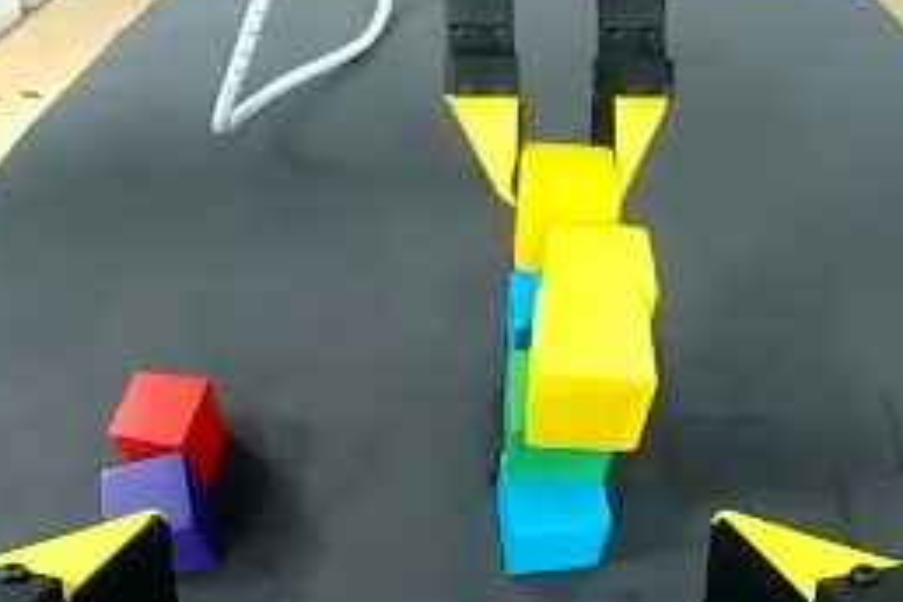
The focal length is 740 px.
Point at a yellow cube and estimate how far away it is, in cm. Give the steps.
Position in the image: (565, 183)
Edge pixels: (516, 206), (617, 206)
Span in pixels = 617 − 516 = 101 px
Actual span ≈ 3.3 cm
Depth = focal length × actual span / span in pixels = 740 × 3.3 / 101 = 24.2 cm
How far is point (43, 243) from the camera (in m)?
0.35
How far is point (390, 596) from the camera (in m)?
0.22
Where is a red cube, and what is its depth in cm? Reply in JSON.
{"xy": [169, 414], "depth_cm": 23.6}
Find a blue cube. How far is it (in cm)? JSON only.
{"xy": [551, 519], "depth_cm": 20.9}
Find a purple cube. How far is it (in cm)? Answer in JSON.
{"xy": [152, 484], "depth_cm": 21.4}
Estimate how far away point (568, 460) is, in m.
0.21
